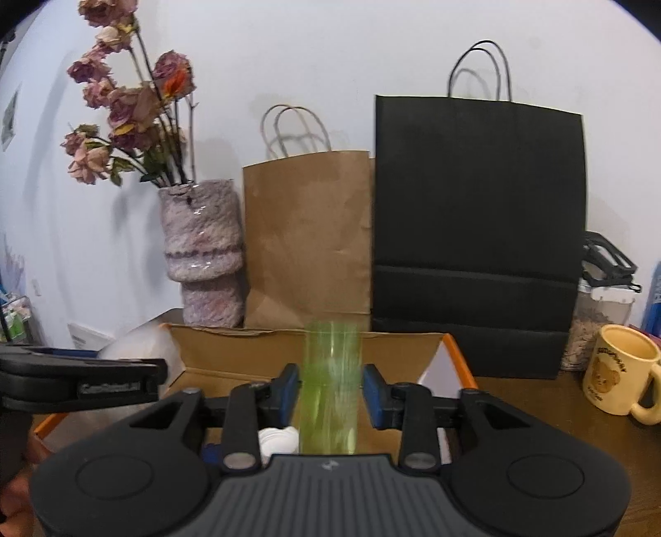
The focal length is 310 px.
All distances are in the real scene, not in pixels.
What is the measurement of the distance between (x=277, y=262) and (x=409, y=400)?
37.8 centimetres

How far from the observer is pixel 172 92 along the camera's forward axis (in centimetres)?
23.0

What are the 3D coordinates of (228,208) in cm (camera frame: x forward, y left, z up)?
(43.6, 15.7, 13.7)

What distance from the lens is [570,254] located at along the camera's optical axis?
0.873 feet

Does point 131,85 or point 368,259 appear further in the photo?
point 131,85

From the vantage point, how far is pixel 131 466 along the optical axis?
4.6 centimetres

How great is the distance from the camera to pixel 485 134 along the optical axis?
0.877 feet

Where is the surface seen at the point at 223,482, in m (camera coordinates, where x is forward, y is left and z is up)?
(0.048, 0.021, -0.035)

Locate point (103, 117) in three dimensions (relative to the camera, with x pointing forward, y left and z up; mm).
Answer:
(531, 600, 476)

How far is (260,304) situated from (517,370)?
1.255 ft

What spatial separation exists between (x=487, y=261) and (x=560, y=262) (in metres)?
0.092

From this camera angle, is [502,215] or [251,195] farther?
[251,195]

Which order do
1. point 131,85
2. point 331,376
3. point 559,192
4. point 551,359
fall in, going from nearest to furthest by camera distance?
point 331,376
point 559,192
point 551,359
point 131,85

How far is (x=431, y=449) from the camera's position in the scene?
6.1 cm

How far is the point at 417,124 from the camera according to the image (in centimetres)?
28.9

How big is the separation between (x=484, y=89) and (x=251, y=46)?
39.4 cm

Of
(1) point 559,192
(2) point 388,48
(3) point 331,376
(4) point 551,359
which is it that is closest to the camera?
(3) point 331,376

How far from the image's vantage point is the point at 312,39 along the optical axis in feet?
1.189

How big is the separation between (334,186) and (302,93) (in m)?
0.183

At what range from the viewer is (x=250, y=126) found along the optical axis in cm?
44.6

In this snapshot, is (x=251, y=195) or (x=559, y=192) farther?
(x=251, y=195)

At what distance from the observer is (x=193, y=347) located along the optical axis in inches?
13.79

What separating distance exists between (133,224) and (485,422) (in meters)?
0.768
